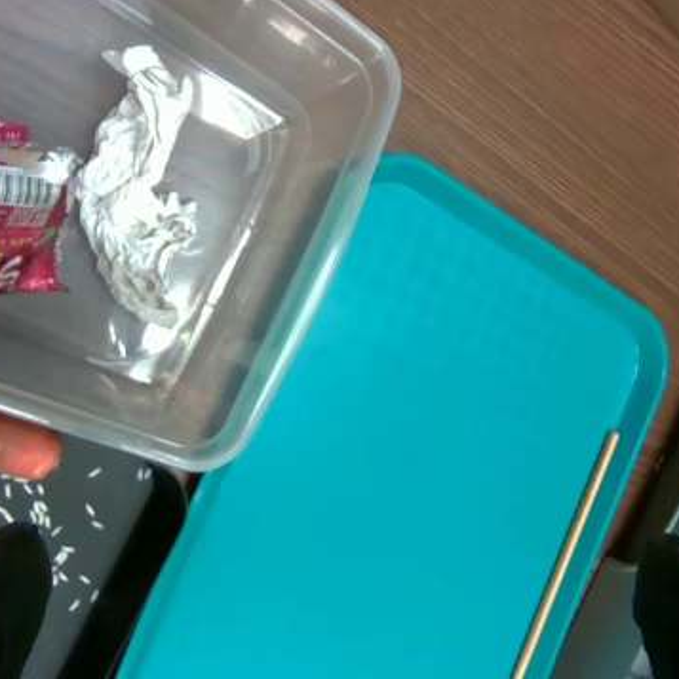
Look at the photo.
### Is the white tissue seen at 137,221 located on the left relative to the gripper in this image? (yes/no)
yes

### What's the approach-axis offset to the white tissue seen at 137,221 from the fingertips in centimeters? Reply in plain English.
Along the gripper's pointing direction, the white tissue seen at 137,221 lies ahead of the fingertips by 20.7 centimetres.

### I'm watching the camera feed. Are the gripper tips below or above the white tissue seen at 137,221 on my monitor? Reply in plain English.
In the picture, the gripper tips are below the white tissue seen at 137,221.

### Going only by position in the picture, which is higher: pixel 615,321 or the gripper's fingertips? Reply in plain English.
In the picture, pixel 615,321 appears higher than the gripper's fingertips.

